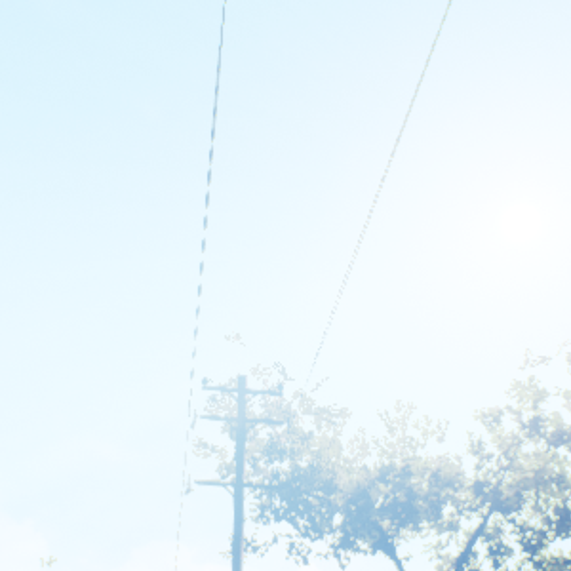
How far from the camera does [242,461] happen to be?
13.8m

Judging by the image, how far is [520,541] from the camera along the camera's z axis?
61.7 feet

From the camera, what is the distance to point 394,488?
26568mm

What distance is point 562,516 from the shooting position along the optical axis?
63.2 feet
